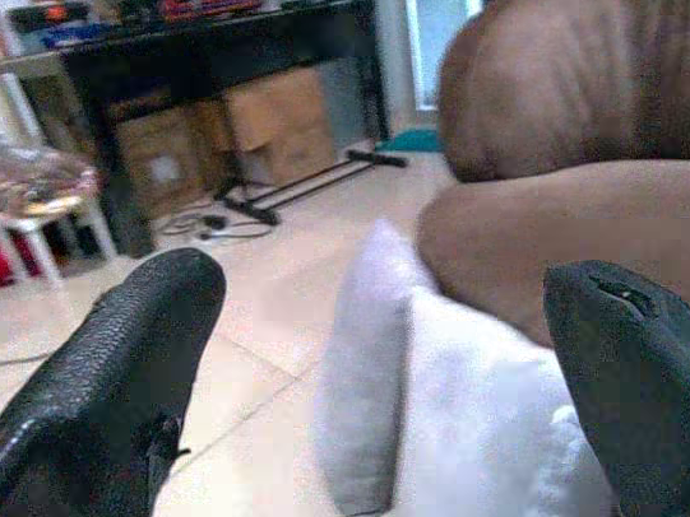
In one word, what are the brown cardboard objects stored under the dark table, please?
Boxes
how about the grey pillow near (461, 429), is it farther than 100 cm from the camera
No.
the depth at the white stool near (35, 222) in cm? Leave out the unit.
146
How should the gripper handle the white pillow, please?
Close gently on a soft edge or corner and lift it slowly so that it doesn't slip.
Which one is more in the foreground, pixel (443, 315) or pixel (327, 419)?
pixel (443, 315)
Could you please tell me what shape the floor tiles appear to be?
Flat, straight-edged squares or rectangles
